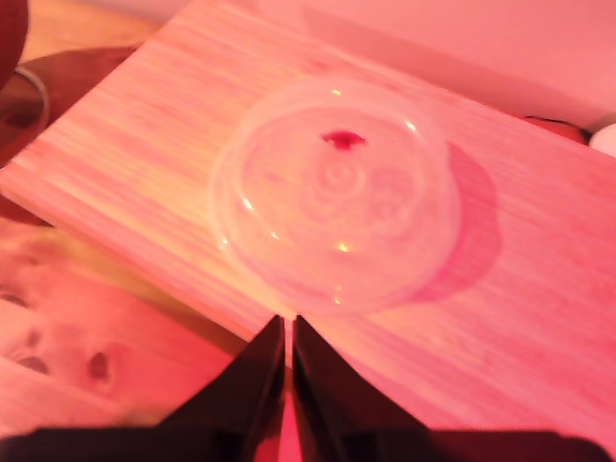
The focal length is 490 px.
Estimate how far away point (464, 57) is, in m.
0.570
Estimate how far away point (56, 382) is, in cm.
43.1
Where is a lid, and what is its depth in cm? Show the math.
Pixel: (335, 194)
Edge pixels: (210, 195), (459, 195)
Size in the image = 459 - 210 = 249 px
True size ≈ 18.7 cm
Depth = focal length · true size / size in the image = 490 · 18.7 / 249 = 36.8 cm
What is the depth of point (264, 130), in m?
0.402
